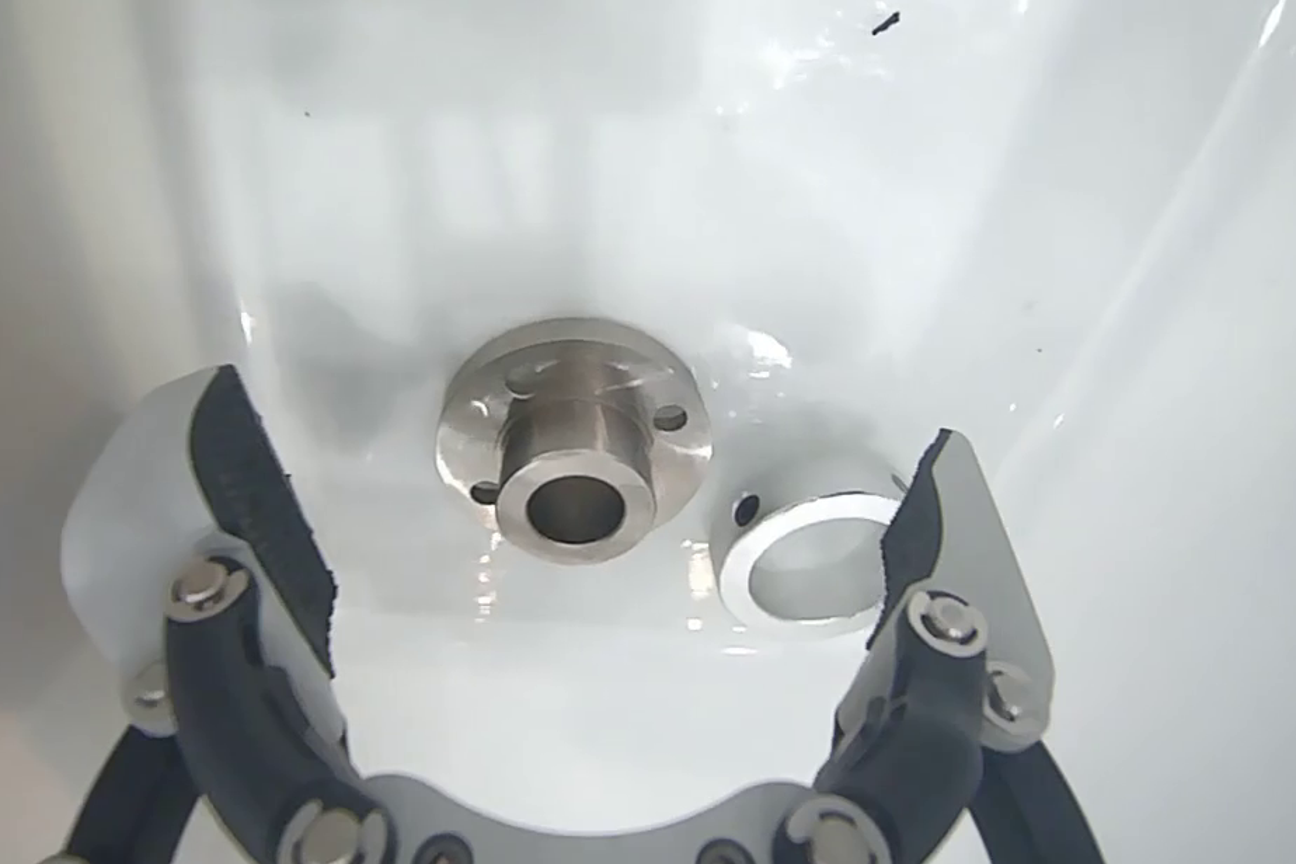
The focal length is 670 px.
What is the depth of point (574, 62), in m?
0.102
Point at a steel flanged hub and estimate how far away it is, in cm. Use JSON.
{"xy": [575, 439], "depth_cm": 11.8}
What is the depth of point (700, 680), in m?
0.199
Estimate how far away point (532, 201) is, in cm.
11.4
